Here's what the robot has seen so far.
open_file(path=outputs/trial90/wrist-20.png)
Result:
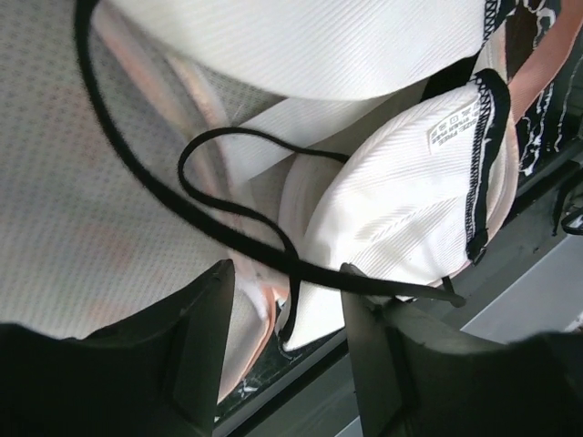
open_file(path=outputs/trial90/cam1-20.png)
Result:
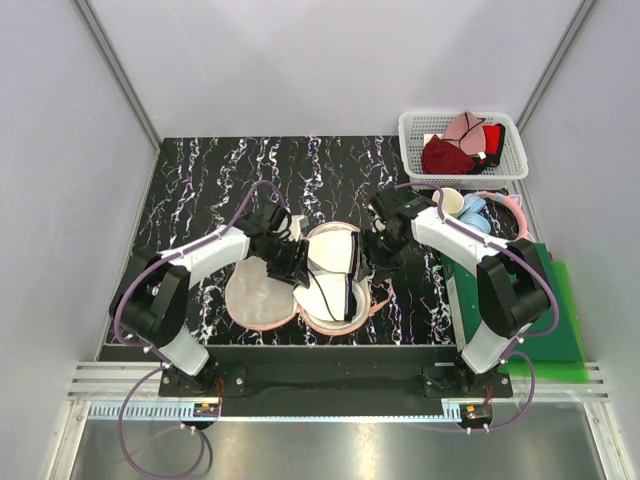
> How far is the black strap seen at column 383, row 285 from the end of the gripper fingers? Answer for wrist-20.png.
48 millimeters.
